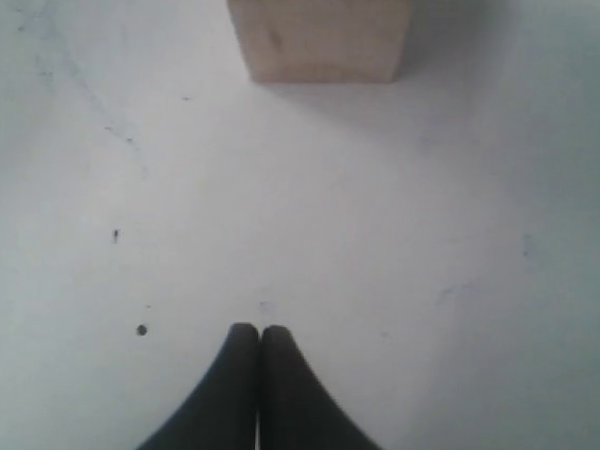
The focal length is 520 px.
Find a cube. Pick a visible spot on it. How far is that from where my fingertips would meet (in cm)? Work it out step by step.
Where the fingertips would meet: pixel (258, 365), depth ~ 12.0 cm
Cube: pixel (297, 37), depth ~ 19.8 cm
Forward = object depth - fingertip depth = 19.8 - 12.0 = 7.8 cm
Right of the fingertips ~ 1.5 cm
Down from the fingertips ~ -10.3 cm
Total distance = sqrt(forward**2 + right**2 + down**2) = sqrt(7.8**2 + 1.5**2 + (-10.3)**2) = 13.0 cm
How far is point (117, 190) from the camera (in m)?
0.237
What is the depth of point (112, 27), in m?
0.252
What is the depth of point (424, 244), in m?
0.213
